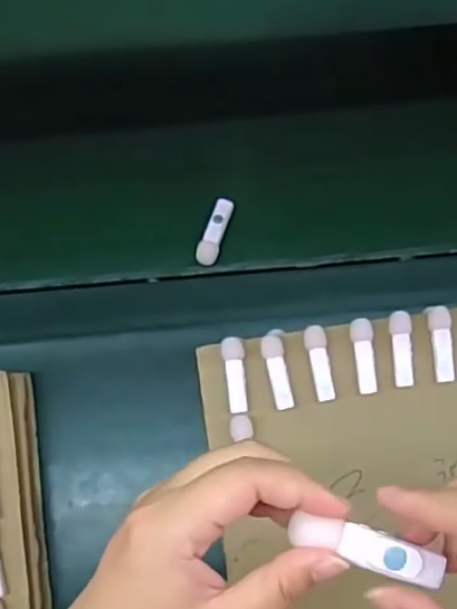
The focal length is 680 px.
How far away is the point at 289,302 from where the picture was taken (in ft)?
2.18

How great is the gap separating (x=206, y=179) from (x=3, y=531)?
47.3cm

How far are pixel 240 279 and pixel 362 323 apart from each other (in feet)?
0.48

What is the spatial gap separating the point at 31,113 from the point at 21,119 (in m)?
0.01

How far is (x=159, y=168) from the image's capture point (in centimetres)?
86.8

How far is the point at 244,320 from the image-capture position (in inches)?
26.13

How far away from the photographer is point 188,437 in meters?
0.62

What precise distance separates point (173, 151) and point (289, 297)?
285 millimetres

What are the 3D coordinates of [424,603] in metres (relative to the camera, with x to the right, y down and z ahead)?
(0.073, 0.111, 0.233)

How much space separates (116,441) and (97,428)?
0.077ft

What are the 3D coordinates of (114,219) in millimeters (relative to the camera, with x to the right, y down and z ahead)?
(-139, -97, 884)

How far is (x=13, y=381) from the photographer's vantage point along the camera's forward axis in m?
0.63

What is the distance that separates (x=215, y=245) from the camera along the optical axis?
26.41 inches

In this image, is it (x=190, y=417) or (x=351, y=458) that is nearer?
(x=351, y=458)

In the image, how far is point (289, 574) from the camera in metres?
0.24

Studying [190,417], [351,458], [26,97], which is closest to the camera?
[351,458]

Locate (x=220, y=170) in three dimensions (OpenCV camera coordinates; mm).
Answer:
(-7, -151, 853)

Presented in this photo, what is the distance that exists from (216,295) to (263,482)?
44.2 centimetres

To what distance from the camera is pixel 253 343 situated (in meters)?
0.59

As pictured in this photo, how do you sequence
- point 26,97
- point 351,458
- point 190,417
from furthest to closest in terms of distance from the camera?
1. point 26,97
2. point 190,417
3. point 351,458

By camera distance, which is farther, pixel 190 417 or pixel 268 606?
pixel 190 417

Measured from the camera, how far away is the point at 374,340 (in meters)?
0.58

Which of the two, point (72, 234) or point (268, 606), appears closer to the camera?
point (268, 606)
